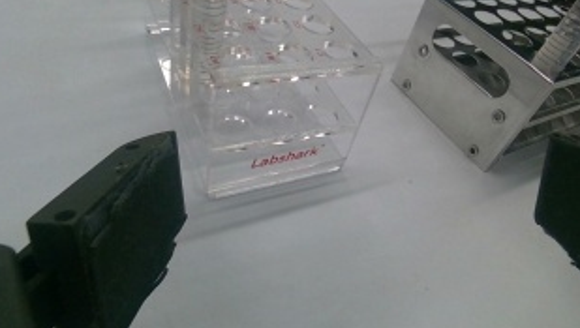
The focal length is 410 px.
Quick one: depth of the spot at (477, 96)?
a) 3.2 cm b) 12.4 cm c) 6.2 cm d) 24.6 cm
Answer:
d
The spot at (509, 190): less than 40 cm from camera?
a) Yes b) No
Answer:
a
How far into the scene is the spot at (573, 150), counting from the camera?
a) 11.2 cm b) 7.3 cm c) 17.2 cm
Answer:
b
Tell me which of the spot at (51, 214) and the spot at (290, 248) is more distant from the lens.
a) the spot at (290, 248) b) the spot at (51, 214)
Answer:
a
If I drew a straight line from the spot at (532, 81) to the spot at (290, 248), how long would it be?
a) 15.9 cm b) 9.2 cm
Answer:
a
